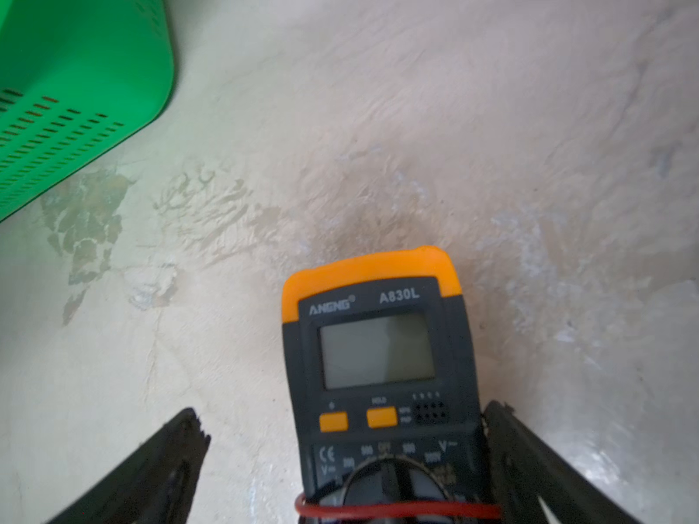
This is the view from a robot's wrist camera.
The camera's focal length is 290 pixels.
How far does the surface at (451, 455) lie from the point of view of this shot? Roughly is fine. -> 0.09 m
The surface at (610, 326) closer than the surface at (185, 50)? Return a boolean. -> True
camera to the surface at (29, 48) distance pls
Roughly is fine. -> 0.12 m
